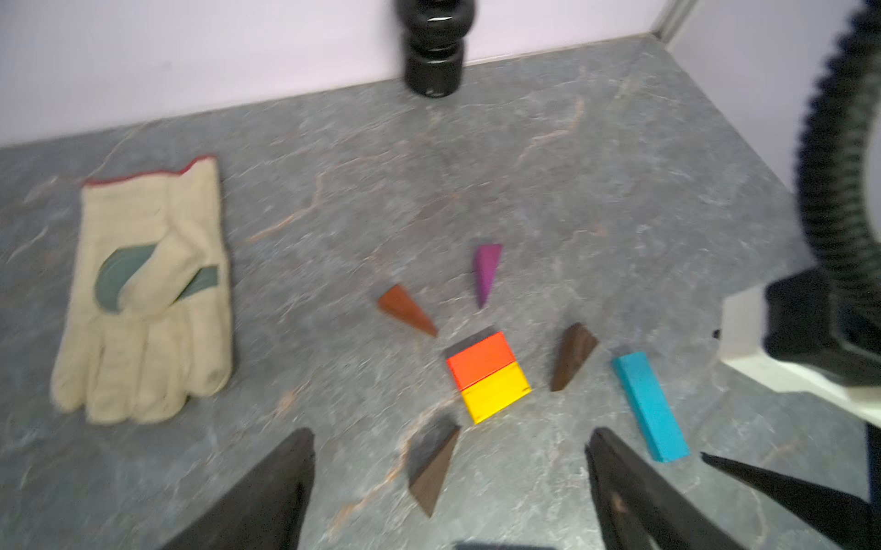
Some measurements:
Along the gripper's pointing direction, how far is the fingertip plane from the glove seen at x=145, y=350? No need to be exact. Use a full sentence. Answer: Looking down the gripper's axis, the fingertips are behind the glove seen at x=145, y=350 by 15 cm.
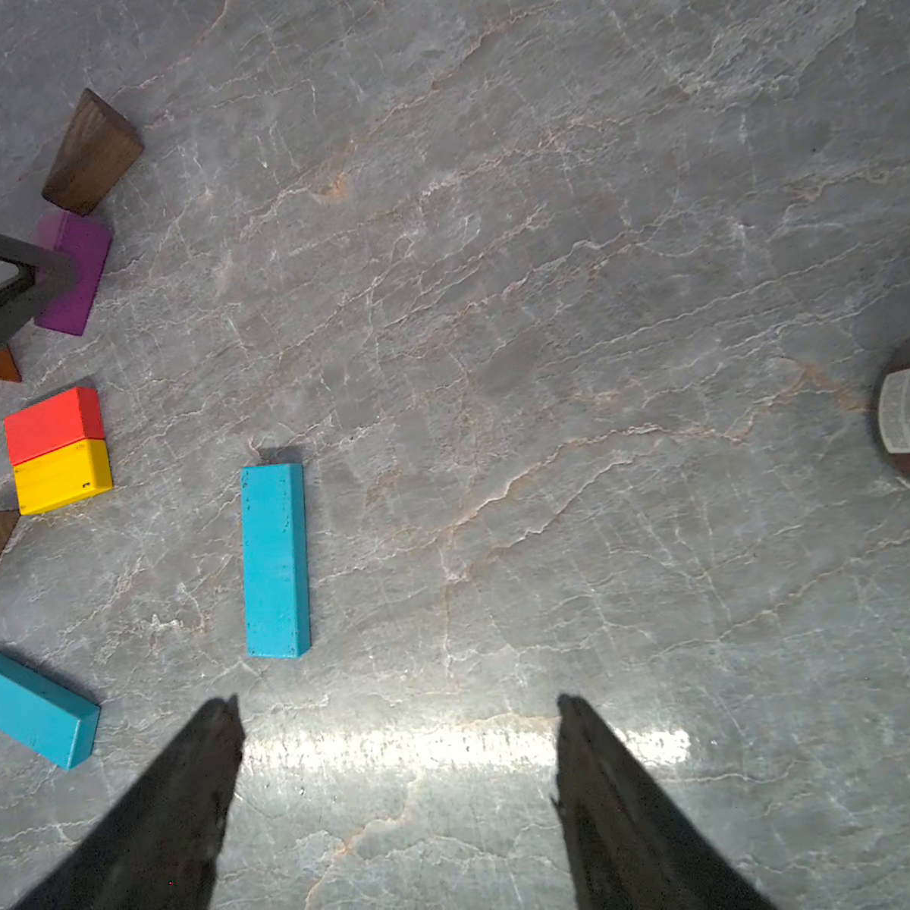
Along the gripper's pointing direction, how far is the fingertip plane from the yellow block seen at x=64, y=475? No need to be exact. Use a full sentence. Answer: Looking down the gripper's axis, the fingertips are behind the yellow block seen at x=64, y=475 by 20 cm.
